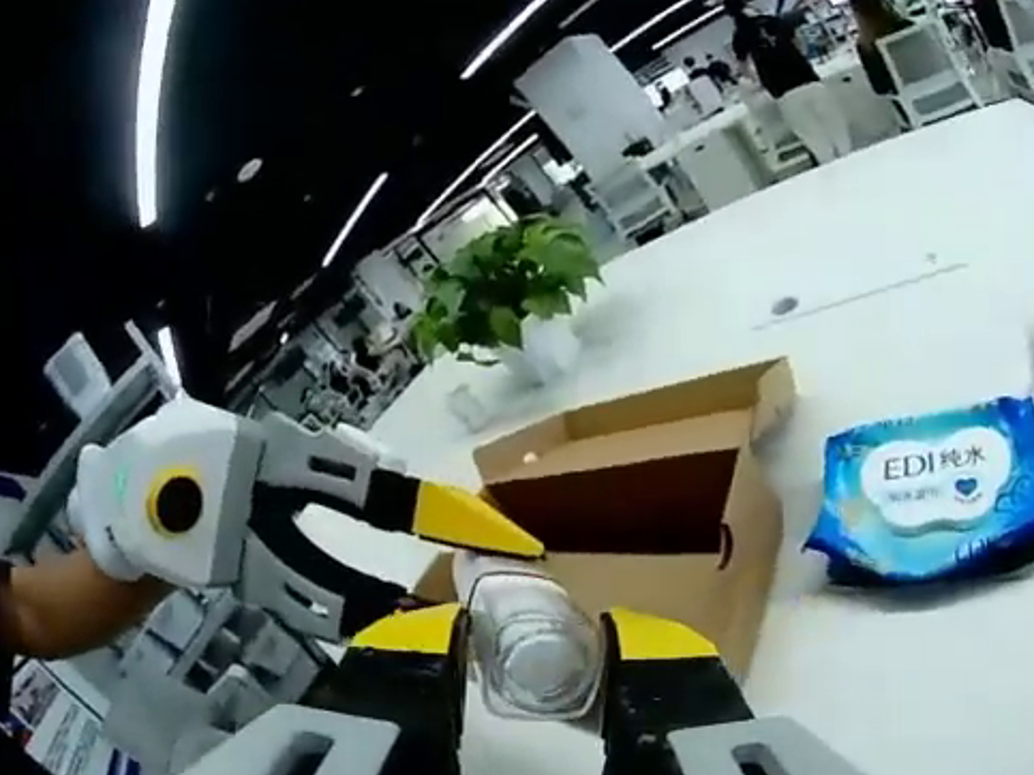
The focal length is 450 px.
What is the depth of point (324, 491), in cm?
16.6
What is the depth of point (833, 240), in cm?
53.2
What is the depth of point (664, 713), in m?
0.059
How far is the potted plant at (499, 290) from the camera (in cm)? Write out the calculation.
Real span ≈ 25.1 cm
Endpoints: (432, 272), (571, 310)
Apparent span = √((571 - 432)² + (310 - 272)²) = 144 px
Distance = focal length × real span / apparent span = 450 × 25.1 / 144 = 78.4 cm
